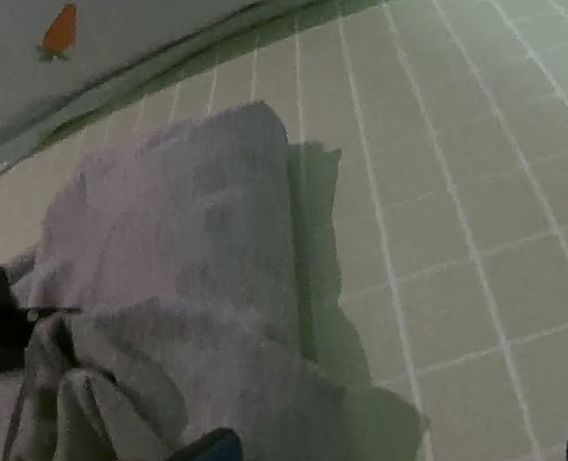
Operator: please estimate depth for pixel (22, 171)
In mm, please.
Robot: 549 mm.
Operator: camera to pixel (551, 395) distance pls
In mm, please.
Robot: 178 mm.
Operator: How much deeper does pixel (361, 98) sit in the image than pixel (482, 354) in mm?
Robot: 150 mm.
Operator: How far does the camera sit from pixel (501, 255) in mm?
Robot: 228 mm.
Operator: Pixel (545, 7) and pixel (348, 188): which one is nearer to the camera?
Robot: Pixel (348, 188).
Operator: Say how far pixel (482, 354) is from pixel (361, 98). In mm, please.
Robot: 203 mm.
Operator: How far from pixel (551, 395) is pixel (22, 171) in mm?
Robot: 543 mm.
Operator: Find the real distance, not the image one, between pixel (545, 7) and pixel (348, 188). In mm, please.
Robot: 209 mm.
